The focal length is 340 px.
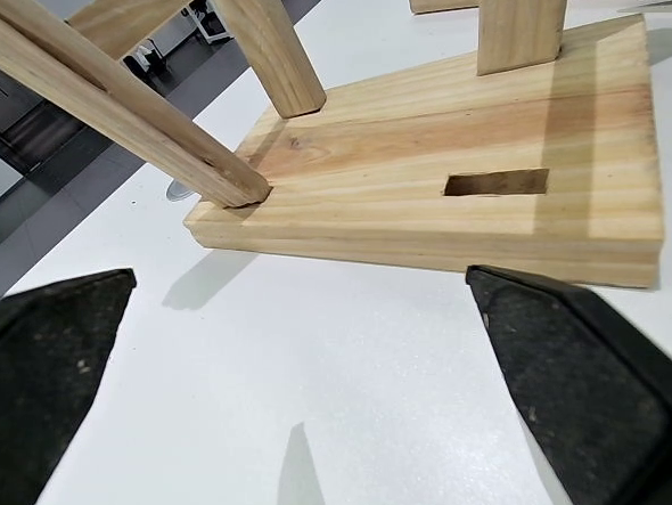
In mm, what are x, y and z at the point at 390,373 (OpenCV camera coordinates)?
(22, 49, 139)

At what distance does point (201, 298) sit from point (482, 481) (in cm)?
18.7

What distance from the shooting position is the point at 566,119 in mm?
143

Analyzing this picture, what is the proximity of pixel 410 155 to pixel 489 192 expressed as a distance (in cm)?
4.4

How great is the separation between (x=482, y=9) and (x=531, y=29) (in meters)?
0.024

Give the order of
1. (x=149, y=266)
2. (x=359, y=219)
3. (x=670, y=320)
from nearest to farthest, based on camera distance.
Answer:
(x=670, y=320) → (x=359, y=219) → (x=149, y=266)

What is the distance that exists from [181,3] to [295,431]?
0.213 meters

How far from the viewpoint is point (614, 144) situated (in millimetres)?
126

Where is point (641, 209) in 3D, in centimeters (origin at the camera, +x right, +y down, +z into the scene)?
(9.3, -1.3, 10.8)

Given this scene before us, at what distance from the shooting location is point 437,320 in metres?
0.143

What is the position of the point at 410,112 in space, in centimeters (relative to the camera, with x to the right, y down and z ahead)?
(4.1, -7.7, 19.5)

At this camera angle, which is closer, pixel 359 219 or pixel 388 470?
pixel 388 470

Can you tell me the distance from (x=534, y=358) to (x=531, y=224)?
6.5 cm

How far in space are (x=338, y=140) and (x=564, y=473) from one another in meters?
0.187

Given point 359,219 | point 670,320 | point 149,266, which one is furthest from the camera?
point 149,266

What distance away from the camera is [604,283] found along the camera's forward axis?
0.123 meters

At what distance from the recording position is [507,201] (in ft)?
0.427

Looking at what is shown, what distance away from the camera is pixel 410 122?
7.43 inches

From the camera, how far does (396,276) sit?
0.167 m

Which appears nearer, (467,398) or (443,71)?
(467,398)

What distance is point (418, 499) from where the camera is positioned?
10.8 cm

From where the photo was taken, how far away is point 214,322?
20.6cm

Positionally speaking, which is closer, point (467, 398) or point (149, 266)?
point (467, 398)
